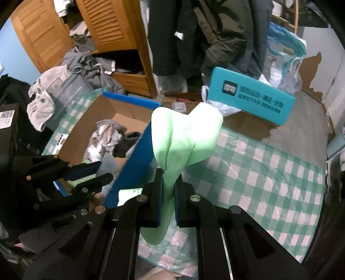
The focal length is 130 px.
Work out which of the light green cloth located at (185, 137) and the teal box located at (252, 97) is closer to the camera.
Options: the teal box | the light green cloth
the light green cloth
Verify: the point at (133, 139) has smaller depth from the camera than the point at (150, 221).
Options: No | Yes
No
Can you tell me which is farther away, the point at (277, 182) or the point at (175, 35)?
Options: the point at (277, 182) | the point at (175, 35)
the point at (175, 35)
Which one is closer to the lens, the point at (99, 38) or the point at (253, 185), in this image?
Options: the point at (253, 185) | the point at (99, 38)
the point at (253, 185)
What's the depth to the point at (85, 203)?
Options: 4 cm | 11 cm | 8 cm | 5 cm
11 cm
